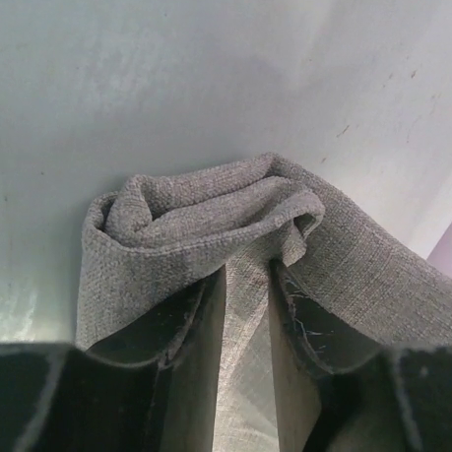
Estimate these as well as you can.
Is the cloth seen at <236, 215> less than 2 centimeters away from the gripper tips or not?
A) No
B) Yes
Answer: A)
